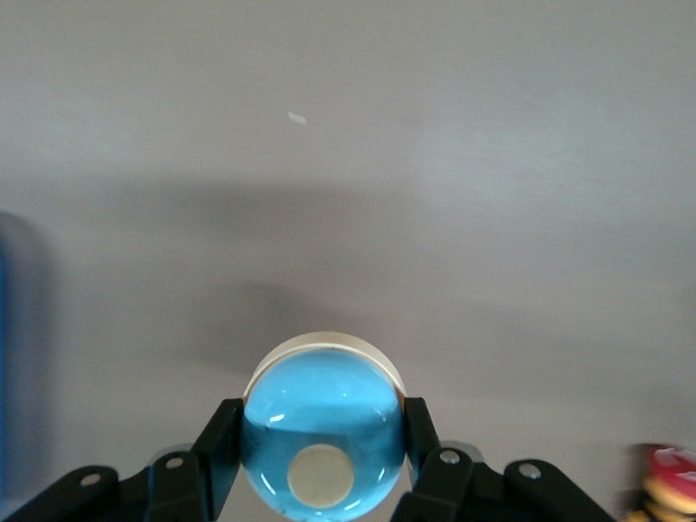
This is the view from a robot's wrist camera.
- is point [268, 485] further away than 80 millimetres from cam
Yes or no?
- yes
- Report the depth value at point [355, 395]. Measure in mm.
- 133 millimetres
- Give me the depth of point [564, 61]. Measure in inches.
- 9.6 inches
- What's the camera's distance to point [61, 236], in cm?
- 27.9 centimetres
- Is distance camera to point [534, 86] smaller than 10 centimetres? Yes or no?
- no
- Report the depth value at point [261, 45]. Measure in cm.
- 25.0 centimetres
